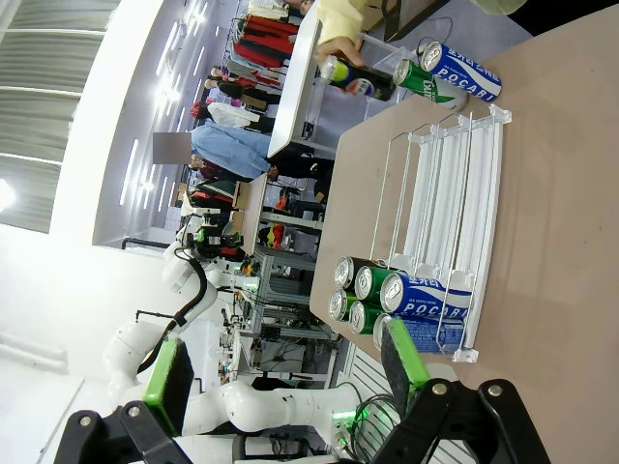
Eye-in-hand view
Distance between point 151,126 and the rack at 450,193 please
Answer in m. 4.495 m.
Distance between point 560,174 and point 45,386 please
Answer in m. 4.393 m.
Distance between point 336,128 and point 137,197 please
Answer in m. 2.780 m.
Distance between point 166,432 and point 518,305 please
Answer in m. 0.453 m.
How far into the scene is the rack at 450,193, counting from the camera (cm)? 57.3 cm.
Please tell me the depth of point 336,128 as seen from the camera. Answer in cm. 348.3 cm.
